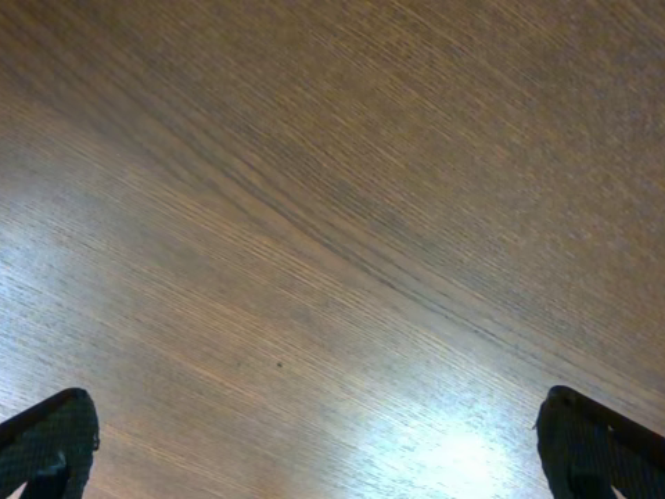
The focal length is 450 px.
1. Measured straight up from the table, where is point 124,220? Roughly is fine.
0 cm.
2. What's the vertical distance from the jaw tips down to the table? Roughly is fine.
15 cm.
